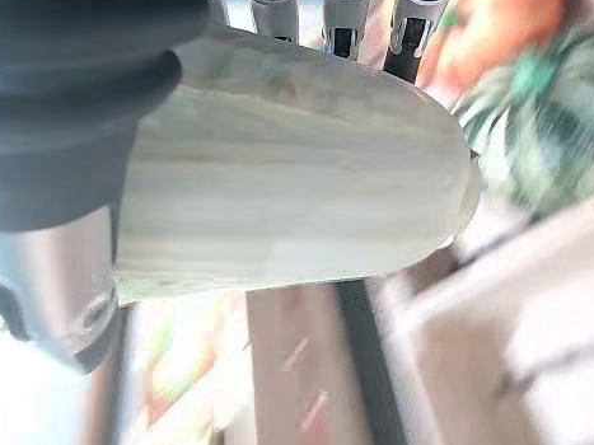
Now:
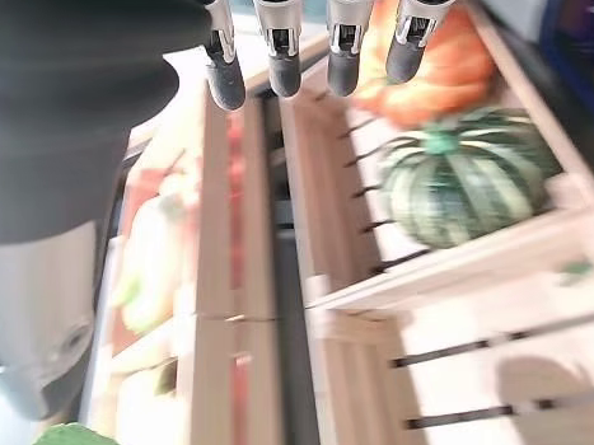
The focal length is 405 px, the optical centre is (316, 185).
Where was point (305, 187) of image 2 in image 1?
hidden
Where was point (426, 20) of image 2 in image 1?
on the gripper
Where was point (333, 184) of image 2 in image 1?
hidden
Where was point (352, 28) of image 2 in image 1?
on the gripper
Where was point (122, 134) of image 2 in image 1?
on the gripper
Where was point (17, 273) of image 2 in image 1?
on the gripper
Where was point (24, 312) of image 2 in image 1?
on the gripper
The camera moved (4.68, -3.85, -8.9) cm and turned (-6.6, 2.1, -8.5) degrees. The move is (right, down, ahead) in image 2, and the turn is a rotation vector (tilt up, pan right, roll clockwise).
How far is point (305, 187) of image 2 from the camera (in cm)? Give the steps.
Match in image 1: hidden, so can't triangulate
Depth ≈ 68.0 cm
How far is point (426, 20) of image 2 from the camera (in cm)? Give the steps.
Match in image 1: it moves with the camera, so can't triangulate
Depth ≈ 14.9 cm
